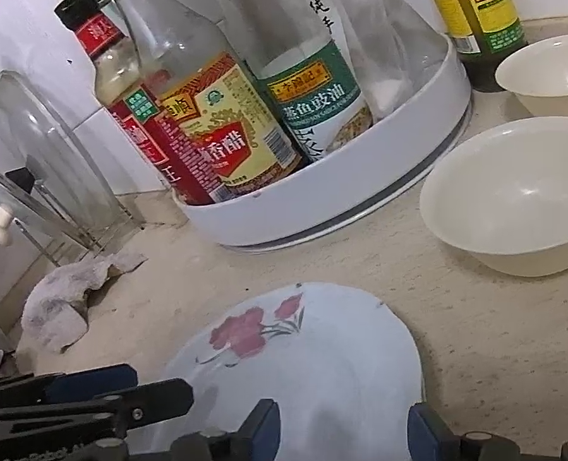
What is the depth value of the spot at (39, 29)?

44.8 cm

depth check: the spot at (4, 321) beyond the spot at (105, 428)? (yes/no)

yes

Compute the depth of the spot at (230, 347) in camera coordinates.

24.3 cm

